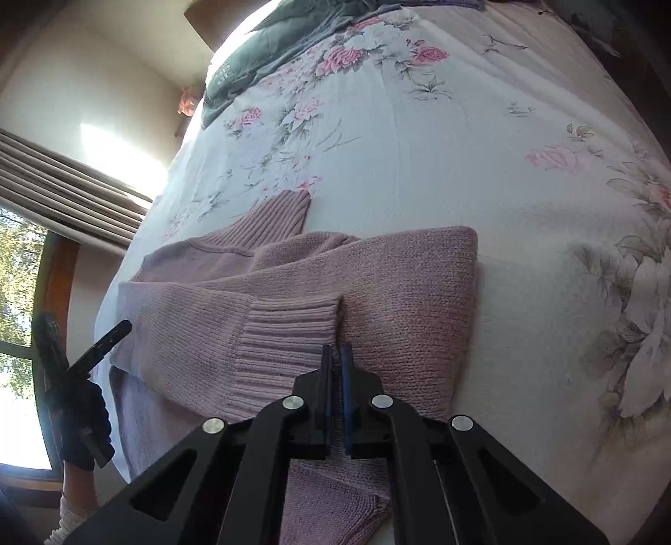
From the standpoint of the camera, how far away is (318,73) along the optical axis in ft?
1.741

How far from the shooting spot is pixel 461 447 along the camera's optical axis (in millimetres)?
52

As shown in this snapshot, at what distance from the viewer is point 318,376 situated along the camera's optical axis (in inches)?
3.74

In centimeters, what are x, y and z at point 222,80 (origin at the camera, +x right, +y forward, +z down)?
(-41.0, 64.1, -74.3)

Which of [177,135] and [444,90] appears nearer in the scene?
[444,90]

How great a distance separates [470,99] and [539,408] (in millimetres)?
453

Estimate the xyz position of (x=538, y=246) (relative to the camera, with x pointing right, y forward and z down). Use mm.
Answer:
(142, 138, -28)

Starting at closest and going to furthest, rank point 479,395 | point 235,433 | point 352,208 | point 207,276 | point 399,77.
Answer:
point 235,433 → point 479,395 → point 207,276 → point 352,208 → point 399,77

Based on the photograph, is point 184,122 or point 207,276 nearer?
point 207,276

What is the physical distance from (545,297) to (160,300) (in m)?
0.327

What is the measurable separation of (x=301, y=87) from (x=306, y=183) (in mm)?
414

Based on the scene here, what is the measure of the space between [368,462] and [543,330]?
0.113 meters

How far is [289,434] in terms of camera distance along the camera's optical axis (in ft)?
0.214

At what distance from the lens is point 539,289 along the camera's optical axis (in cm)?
11.8

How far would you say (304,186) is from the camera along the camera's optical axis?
401mm

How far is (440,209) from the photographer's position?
0.251 meters

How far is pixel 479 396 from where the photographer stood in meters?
0.109
